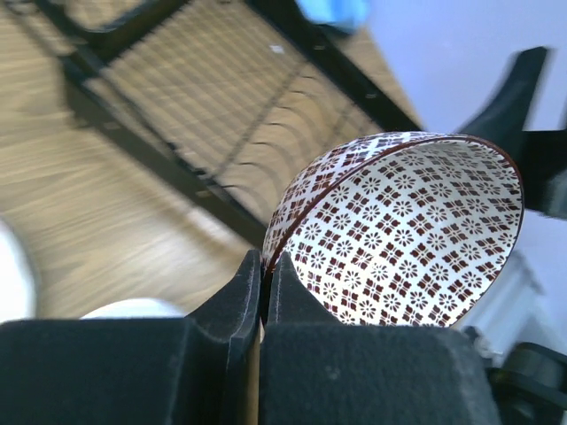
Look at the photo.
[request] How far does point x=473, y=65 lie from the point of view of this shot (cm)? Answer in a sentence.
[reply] From where the picture was taken, point x=473, y=65 is about 56.4 cm away.
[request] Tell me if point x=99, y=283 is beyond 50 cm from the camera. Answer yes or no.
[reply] No
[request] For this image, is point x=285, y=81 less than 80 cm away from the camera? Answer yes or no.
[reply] Yes
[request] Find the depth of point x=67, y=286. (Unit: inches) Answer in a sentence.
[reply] Seen from the camera, point x=67, y=286 lies at a depth of 11.4 in.
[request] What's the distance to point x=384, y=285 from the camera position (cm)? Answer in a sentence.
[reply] The camera is separated from point x=384, y=285 by 18.0 cm.
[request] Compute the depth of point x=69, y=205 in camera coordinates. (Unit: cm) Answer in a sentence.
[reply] The distance between the lens and point x=69, y=205 is 30.8 cm.
